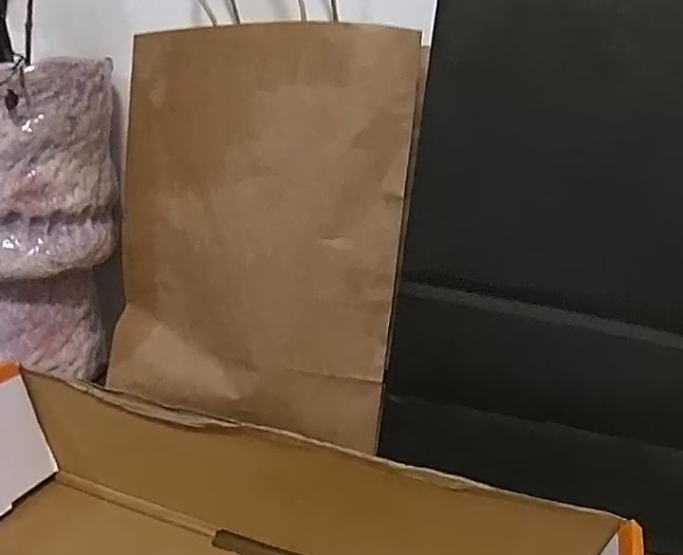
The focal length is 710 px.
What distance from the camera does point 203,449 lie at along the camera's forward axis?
0.330m

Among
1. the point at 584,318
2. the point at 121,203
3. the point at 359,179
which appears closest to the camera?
the point at 584,318

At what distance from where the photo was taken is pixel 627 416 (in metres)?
0.347

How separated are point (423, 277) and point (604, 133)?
0.119 meters

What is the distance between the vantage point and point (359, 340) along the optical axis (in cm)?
42.5

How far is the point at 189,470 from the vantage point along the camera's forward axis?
1.106 ft

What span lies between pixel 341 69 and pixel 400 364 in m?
0.178

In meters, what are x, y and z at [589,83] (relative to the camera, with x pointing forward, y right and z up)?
(0.325, 0.119, 0.099)

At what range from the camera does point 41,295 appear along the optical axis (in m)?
0.463

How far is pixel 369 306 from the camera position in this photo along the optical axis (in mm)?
423

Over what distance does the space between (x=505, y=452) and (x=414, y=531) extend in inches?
3.72

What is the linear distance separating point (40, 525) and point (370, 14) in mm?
371

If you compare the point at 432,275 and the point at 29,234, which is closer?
the point at 432,275

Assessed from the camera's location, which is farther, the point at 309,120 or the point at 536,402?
the point at 309,120

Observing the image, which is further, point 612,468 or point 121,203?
point 121,203

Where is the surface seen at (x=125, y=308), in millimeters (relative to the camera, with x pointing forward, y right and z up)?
(501, -158, -19)

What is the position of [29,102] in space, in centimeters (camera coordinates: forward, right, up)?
(41.3, -19.7, 11.9)

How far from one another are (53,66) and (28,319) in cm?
17.4

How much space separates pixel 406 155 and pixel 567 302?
13.2 centimetres

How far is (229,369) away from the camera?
449mm

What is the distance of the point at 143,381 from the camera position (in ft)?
1.564

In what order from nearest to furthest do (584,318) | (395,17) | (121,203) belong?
(584,318) → (395,17) → (121,203)

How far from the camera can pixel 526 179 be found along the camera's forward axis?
0.343 meters
